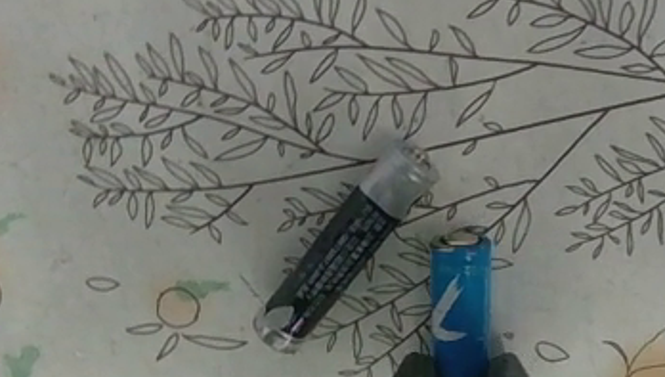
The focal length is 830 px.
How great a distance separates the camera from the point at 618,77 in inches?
5.14

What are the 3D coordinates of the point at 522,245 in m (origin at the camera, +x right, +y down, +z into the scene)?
(0.033, 0.010, 0.140)

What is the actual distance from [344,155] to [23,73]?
0.186 feet

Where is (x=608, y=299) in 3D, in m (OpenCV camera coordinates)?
(0.049, 0.019, 0.139)

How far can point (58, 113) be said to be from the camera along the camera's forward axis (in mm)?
154

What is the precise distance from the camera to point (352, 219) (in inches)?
5.38

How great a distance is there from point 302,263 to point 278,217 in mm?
11

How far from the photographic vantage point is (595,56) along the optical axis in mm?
131

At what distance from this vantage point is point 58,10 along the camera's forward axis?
14.9cm

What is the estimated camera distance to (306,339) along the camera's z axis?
15.4cm

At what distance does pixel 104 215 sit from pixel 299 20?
51mm

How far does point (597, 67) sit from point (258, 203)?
0.204ft

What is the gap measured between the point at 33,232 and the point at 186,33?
0.157 ft

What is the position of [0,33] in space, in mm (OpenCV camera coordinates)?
(-55, -25, 153)

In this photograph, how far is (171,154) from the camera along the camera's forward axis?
0.496ft

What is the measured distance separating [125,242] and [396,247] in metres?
0.050

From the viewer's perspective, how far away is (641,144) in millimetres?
132

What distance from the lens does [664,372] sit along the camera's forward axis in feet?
0.458
